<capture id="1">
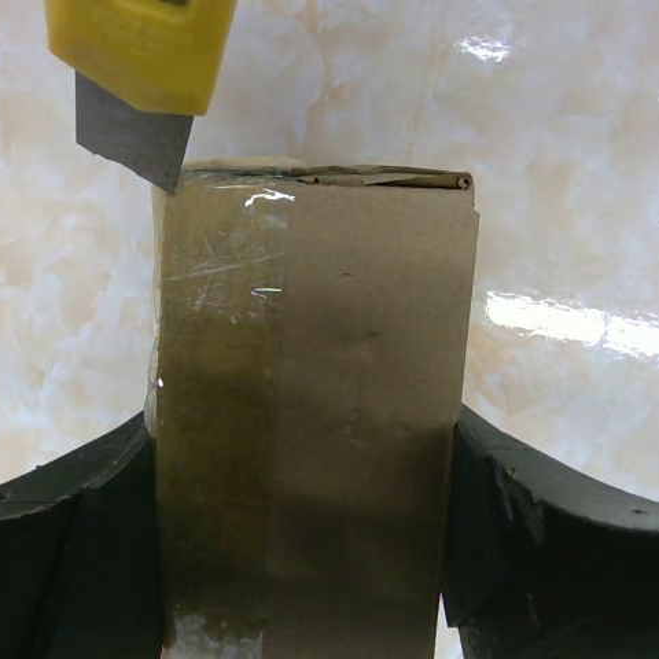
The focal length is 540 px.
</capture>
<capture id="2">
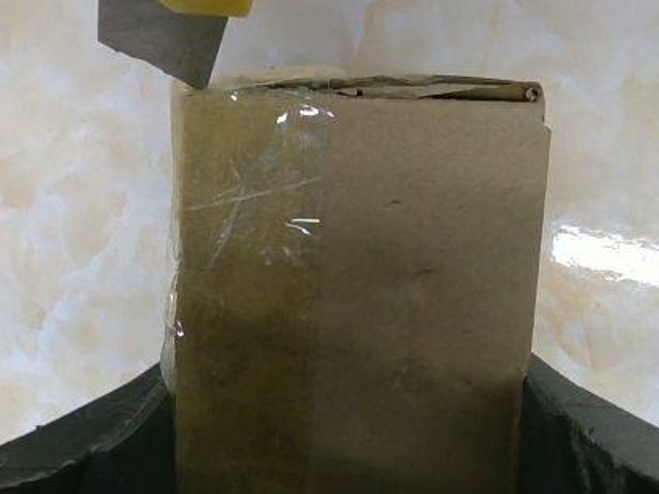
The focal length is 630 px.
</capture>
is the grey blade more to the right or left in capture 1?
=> left
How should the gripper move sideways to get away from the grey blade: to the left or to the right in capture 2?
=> right
